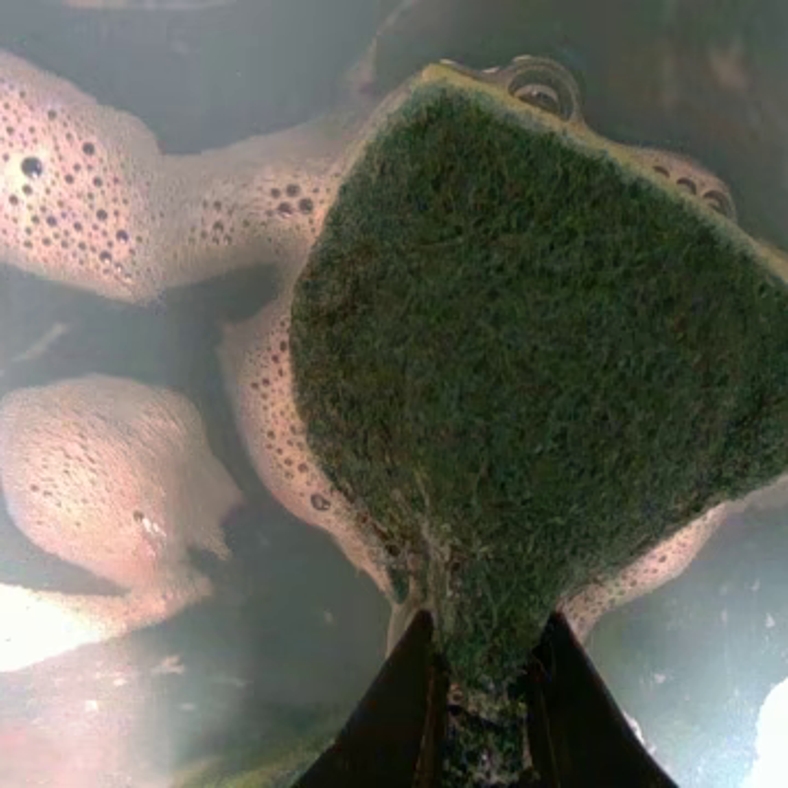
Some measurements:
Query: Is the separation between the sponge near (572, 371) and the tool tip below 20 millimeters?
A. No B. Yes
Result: A
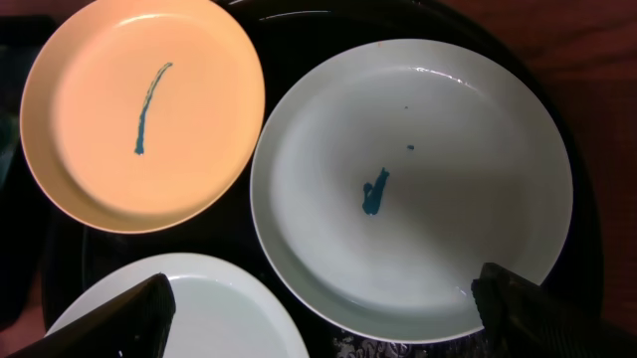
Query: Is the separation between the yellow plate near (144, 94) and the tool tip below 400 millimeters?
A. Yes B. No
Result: A
